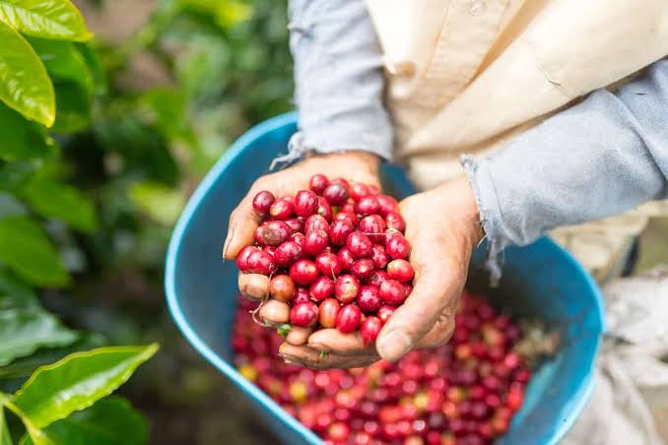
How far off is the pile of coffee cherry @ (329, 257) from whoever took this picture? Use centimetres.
57 centimetres.
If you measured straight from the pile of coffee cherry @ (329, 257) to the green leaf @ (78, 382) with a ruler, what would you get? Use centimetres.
17 centimetres.
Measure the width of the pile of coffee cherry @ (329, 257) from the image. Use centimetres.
10 centimetres.
